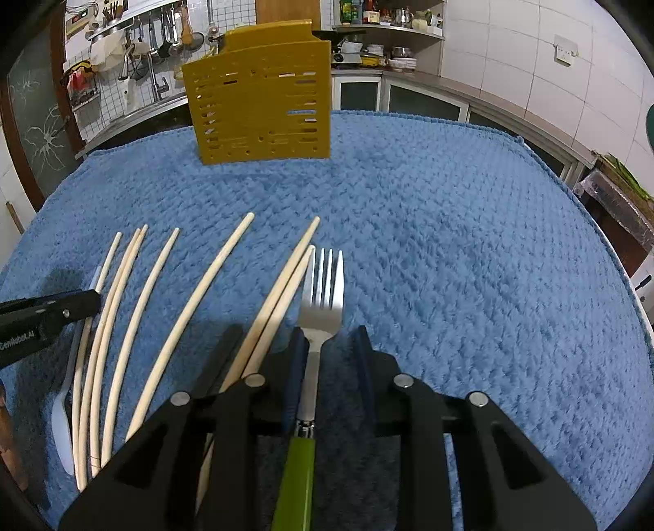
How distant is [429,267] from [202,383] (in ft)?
0.493

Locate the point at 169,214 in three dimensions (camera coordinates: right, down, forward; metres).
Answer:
(-0.146, -0.050, 0.195)

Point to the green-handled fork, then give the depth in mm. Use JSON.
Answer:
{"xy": [323, 294], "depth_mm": 141}

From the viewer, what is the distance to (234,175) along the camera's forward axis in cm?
23.1

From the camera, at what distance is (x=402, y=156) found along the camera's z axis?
0.849 ft

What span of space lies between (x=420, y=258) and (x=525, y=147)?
43.7cm

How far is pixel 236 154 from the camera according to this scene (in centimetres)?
24.7

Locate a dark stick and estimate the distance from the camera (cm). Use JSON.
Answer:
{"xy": [220, 355], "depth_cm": 11.7}

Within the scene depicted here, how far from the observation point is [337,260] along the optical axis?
0.155 metres

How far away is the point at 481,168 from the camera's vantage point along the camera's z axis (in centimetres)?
25.7

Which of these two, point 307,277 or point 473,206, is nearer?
point 307,277

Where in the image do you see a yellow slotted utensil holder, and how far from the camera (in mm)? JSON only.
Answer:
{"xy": [258, 98], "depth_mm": 199}

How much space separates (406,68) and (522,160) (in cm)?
149.6

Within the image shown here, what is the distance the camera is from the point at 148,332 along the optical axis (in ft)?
0.402

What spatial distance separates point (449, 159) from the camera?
26.6 cm

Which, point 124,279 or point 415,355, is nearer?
point 415,355

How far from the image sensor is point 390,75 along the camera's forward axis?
983 millimetres

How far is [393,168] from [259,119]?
0.147m

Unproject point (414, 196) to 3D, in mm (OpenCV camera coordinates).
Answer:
(77, -63, 206)

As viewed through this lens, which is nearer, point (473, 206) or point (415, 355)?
point (415, 355)
